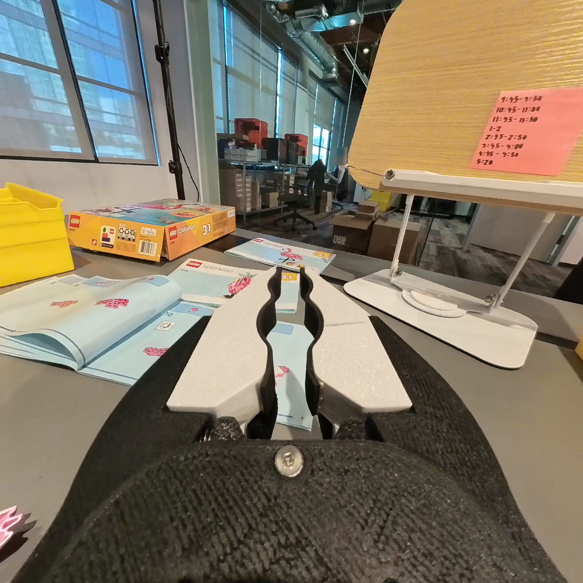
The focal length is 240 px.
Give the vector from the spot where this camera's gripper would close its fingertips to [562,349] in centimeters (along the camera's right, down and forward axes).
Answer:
(31.9, 8.2, 13.5)

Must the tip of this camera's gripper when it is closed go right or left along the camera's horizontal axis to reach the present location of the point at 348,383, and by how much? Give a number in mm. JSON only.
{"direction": "right", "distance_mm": 17}

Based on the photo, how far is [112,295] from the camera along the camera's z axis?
257mm

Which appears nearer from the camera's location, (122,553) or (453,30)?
(122,553)

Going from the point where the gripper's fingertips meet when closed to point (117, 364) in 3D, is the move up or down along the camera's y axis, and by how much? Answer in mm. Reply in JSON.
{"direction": "down", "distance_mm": 77}

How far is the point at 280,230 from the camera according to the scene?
11.739 feet

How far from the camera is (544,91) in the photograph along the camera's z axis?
243 millimetres

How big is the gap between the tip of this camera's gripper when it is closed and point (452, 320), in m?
0.274

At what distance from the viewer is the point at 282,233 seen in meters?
3.489

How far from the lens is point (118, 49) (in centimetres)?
249.5

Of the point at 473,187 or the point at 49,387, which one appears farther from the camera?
the point at 473,187

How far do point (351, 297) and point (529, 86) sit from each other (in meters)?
0.290

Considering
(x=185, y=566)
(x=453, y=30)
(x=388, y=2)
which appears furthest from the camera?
(x=388, y=2)

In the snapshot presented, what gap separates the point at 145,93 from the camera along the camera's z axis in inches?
110.72

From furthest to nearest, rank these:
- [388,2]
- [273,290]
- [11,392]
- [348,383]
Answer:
1. [388,2]
2. [11,392]
3. [273,290]
4. [348,383]

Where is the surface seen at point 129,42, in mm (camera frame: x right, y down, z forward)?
(-1698, -2608, 2564)

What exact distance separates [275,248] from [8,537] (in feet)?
1.549

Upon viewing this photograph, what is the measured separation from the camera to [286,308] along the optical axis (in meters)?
0.313

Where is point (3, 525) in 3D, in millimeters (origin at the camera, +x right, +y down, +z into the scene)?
(-131, 106, 111)

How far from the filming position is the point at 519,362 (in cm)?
25.4

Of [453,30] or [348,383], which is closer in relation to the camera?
[348,383]

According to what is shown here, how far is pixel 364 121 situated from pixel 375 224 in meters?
2.517

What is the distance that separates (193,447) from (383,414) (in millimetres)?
46

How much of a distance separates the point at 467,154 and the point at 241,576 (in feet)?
1.239

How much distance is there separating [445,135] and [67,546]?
405 mm

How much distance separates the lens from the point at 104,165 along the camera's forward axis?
2567mm

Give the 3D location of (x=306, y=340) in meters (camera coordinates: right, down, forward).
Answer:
(0.017, 0.053, 0.264)
